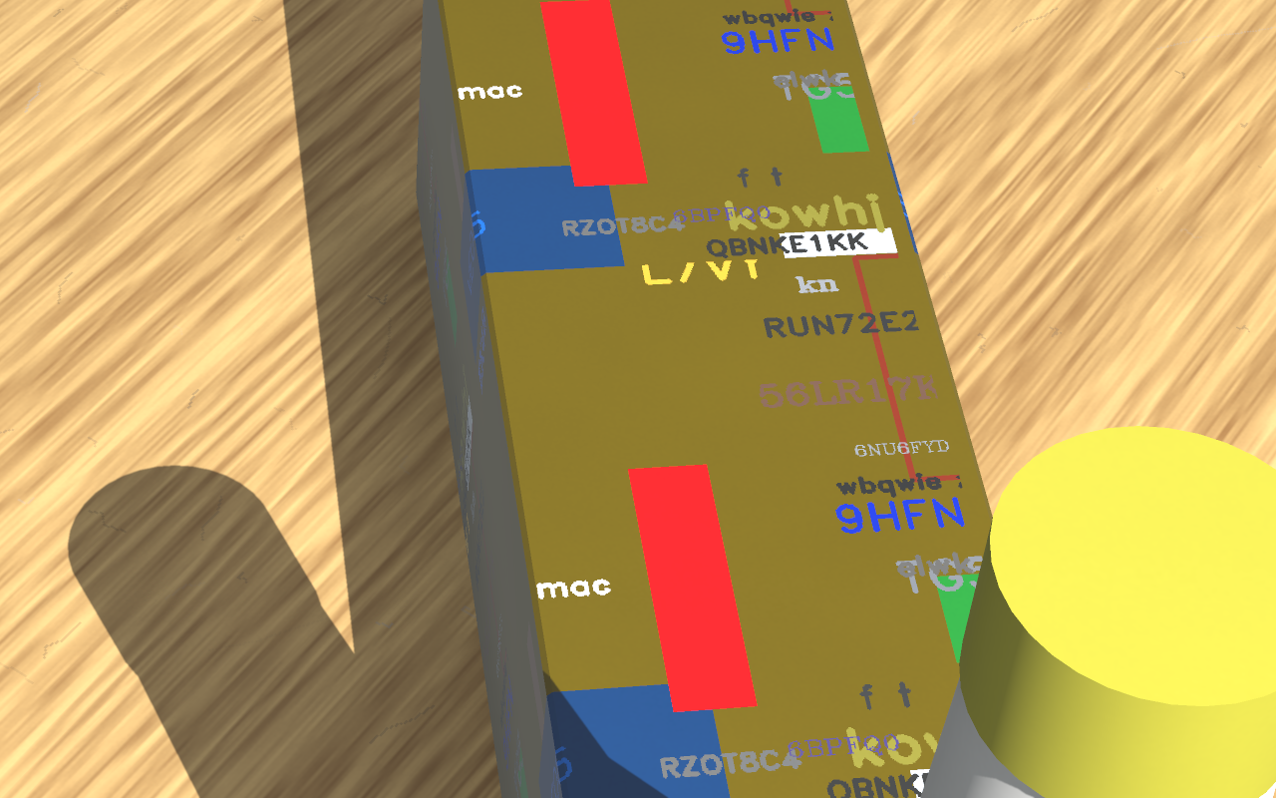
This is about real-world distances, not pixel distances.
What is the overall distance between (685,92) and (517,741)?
0.12 meters

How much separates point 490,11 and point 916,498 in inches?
4.92

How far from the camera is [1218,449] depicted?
0.28m

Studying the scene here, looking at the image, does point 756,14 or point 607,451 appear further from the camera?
point 756,14

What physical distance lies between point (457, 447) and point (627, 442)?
8.1 cm

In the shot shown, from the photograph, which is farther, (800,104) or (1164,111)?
(1164,111)

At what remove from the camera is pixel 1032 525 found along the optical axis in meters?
0.27

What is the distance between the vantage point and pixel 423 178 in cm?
60.6

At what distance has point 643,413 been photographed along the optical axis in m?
0.50

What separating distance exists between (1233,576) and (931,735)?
0.20 m

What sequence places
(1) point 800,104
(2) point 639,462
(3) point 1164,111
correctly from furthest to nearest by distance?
(3) point 1164,111, (1) point 800,104, (2) point 639,462

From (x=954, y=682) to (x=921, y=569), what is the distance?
21 millimetres

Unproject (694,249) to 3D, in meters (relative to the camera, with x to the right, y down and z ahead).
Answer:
(0.009, -0.024, 0.524)

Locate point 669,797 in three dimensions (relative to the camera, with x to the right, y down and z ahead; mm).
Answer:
(4, 55, 451)

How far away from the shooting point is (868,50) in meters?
0.66

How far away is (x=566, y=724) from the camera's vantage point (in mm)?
459

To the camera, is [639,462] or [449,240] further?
[449,240]

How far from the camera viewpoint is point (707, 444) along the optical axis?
0.50 metres

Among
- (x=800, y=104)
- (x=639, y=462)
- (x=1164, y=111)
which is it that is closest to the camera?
(x=639, y=462)

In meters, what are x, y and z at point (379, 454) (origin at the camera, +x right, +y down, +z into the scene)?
(-0.046, 0.010, 0.578)

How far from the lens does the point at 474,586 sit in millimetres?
555

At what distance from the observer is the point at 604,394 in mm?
501

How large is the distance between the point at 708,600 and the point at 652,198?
84mm
